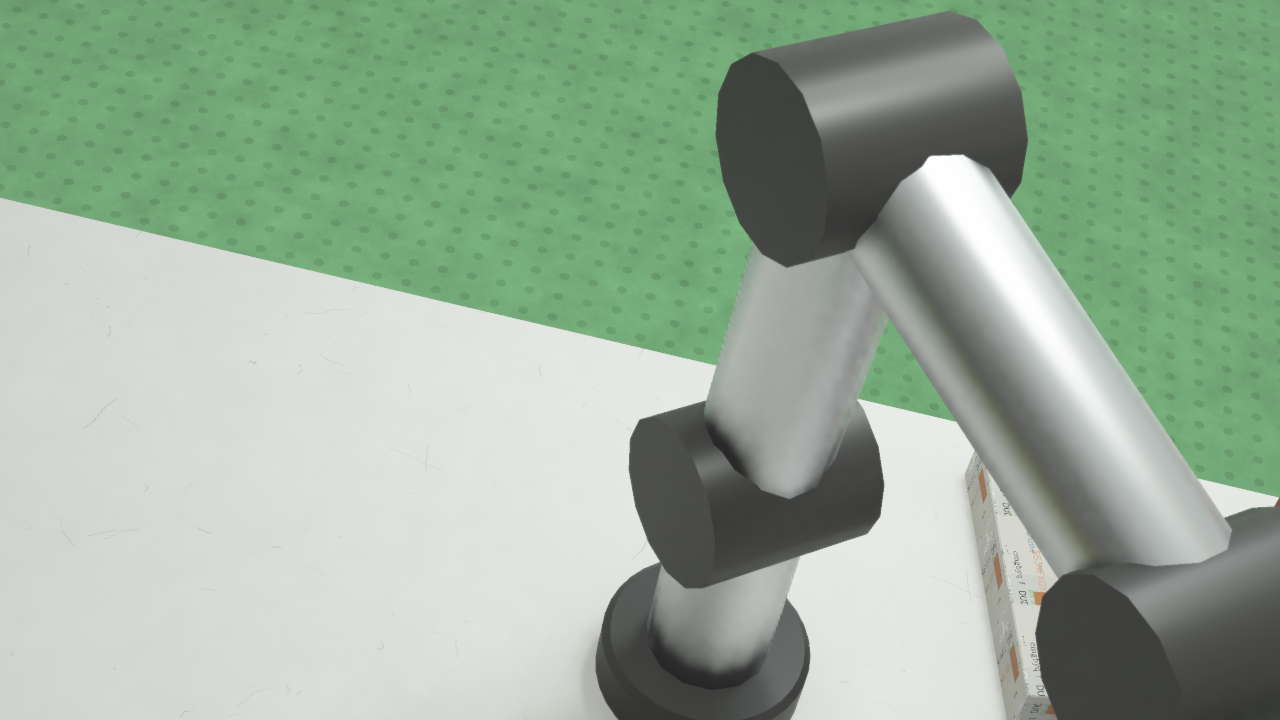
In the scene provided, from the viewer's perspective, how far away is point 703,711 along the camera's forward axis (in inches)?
42.36

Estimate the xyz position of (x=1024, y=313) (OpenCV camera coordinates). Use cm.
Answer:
(14.7, -1.8, 78.9)

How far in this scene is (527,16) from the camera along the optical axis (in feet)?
9.16

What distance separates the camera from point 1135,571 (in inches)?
30.05

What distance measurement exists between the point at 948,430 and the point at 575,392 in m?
0.23

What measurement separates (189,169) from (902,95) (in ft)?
5.96

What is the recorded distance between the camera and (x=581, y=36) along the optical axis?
2778mm

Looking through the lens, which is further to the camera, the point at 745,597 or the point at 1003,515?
the point at 1003,515

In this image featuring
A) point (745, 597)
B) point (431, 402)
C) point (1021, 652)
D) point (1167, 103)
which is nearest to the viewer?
point (745, 597)

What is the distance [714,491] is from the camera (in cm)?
95.4

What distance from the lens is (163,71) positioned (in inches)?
102.68

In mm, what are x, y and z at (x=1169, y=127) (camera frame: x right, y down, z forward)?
(726, -319, 2830)

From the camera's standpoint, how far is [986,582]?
47.24 inches

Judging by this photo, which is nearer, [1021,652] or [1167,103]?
[1021,652]

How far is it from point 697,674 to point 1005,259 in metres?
0.37

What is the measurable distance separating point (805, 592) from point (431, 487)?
0.22 m

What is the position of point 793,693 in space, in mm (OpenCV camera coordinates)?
(81, 177, 1094)

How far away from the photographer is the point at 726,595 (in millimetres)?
1027

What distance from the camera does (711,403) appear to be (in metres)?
0.96

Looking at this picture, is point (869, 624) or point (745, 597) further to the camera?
point (869, 624)

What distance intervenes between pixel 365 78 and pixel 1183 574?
202.4cm

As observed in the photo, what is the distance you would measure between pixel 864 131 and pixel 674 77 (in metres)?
1.98

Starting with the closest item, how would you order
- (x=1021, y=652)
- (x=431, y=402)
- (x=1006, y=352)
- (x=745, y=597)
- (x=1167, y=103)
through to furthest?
(x=1006, y=352)
(x=745, y=597)
(x=1021, y=652)
(x=431, y=402)
(x=1167, y=103)
